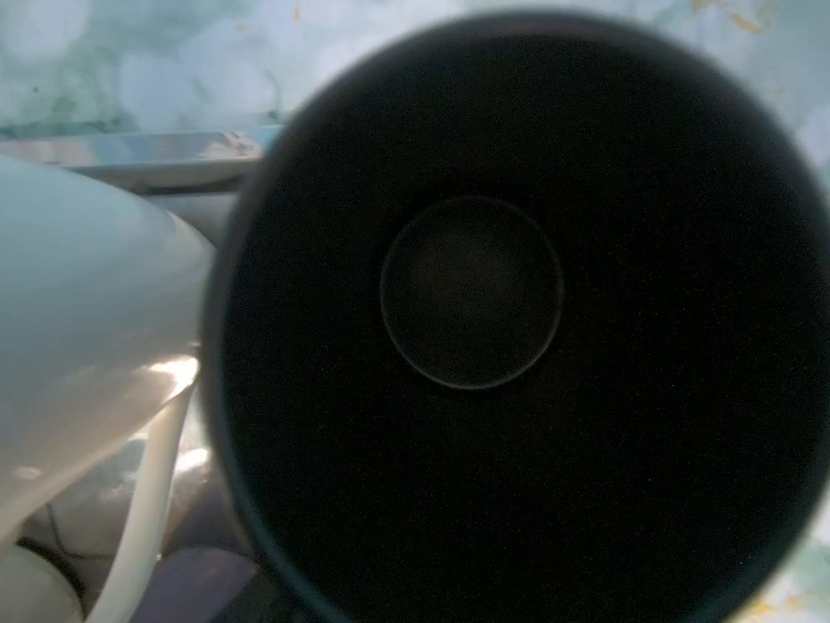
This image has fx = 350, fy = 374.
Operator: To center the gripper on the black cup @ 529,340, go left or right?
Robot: right
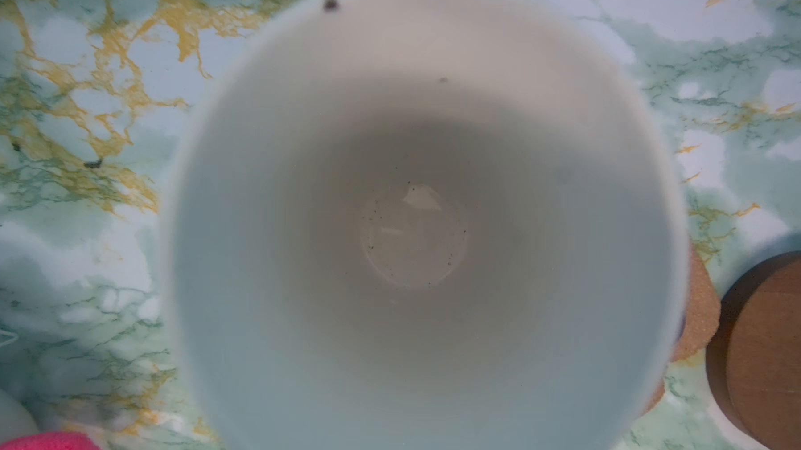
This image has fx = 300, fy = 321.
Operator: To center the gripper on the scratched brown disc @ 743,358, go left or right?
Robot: right
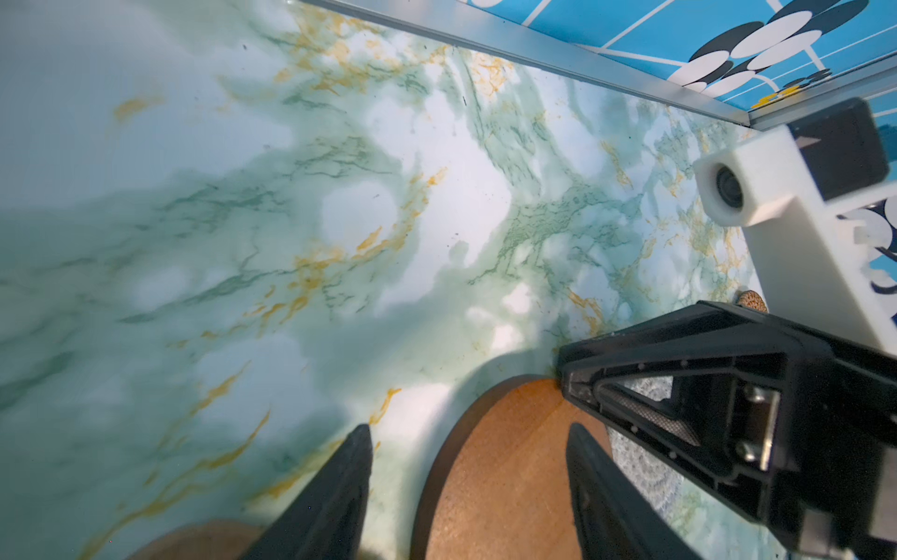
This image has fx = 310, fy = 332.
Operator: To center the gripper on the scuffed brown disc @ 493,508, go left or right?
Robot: right
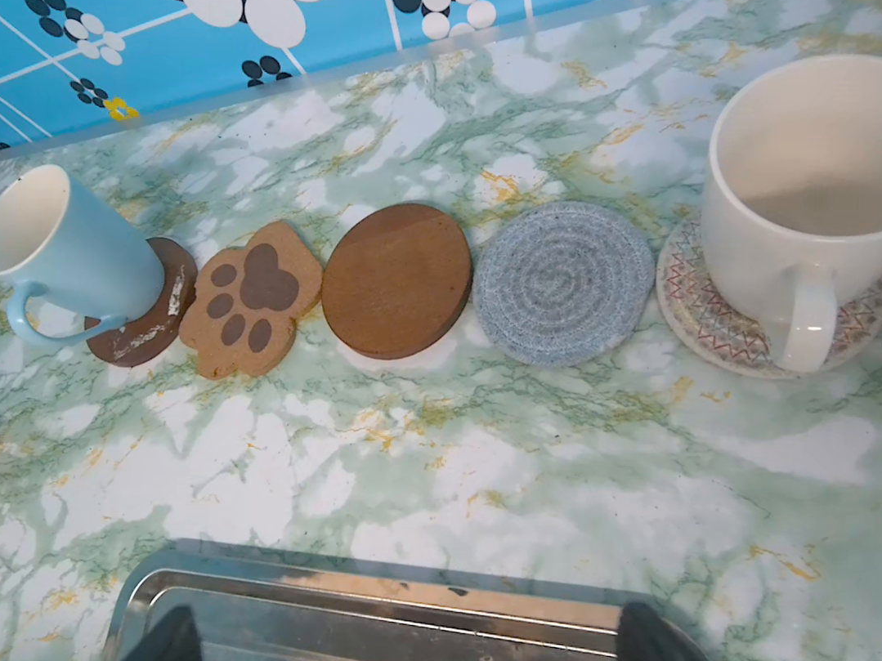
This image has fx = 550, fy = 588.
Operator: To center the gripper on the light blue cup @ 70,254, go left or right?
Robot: left
